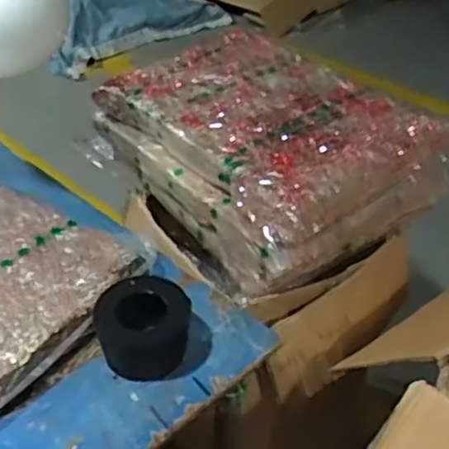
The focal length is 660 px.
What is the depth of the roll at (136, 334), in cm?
81.0
